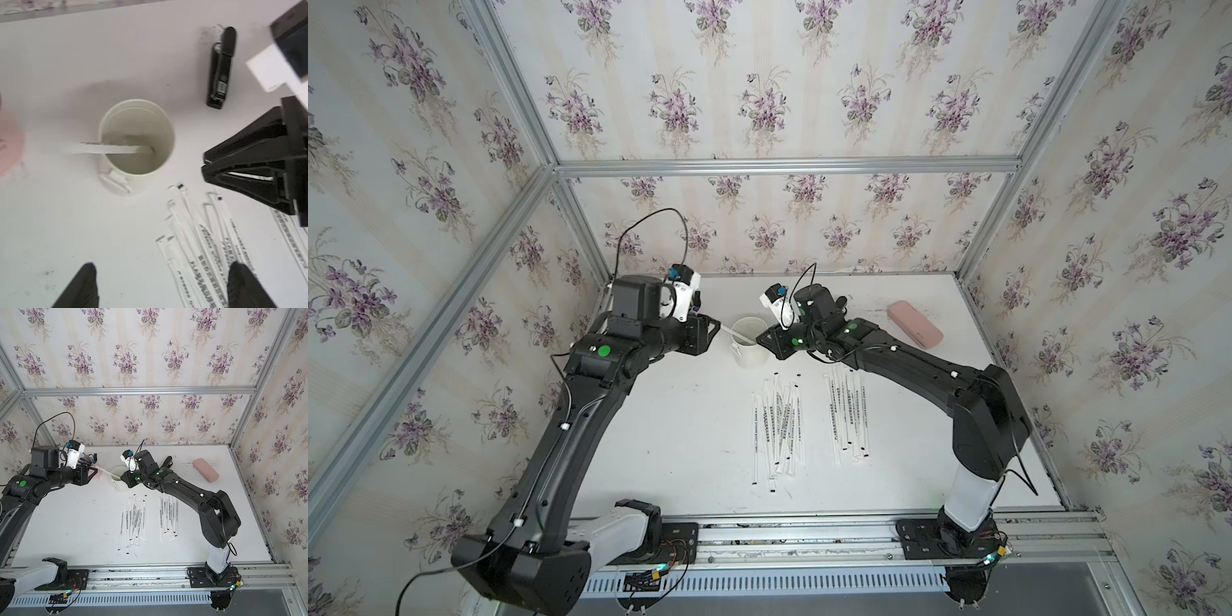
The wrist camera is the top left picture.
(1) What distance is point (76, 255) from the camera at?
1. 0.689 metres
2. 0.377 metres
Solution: 2
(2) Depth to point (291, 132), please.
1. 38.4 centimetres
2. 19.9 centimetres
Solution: 2
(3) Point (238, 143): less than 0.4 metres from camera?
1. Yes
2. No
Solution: 1
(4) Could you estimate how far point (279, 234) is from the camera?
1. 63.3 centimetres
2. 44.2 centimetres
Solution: 2
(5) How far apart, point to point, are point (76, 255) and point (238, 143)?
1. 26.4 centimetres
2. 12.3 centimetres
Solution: 1
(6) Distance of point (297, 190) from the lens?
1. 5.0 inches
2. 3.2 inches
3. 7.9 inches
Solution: 3
